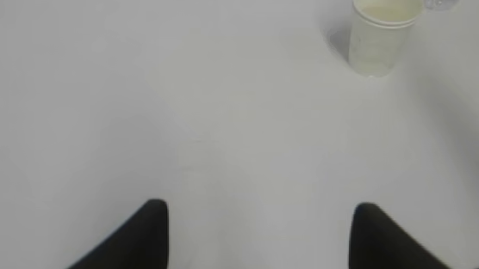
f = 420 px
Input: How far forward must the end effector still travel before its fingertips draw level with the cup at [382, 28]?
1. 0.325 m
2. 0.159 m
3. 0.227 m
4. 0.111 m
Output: 1
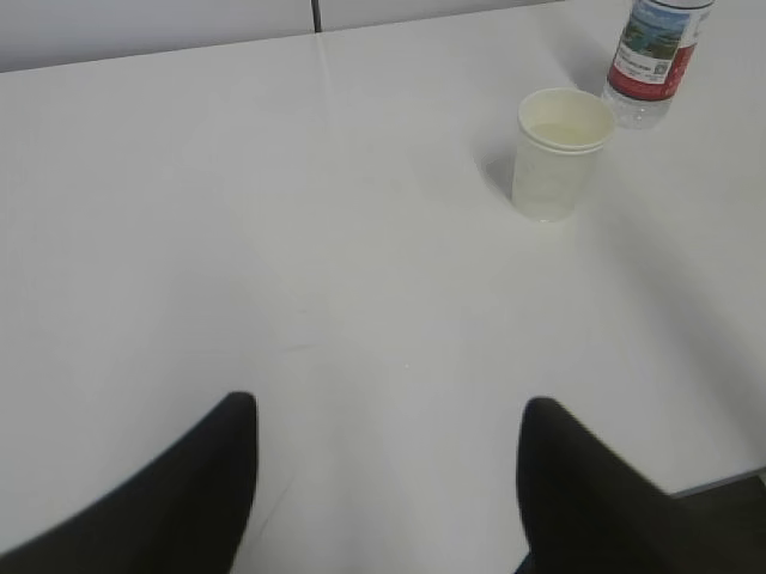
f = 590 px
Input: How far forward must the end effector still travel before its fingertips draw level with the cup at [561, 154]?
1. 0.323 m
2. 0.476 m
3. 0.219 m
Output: 1
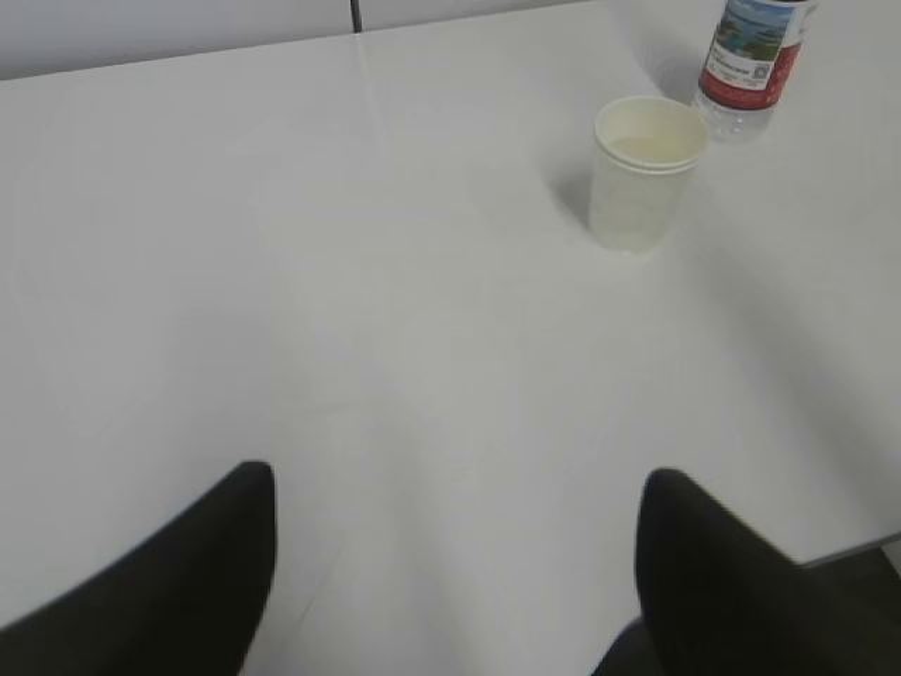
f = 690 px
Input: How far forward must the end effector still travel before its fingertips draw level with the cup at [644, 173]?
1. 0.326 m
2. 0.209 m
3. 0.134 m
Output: 1
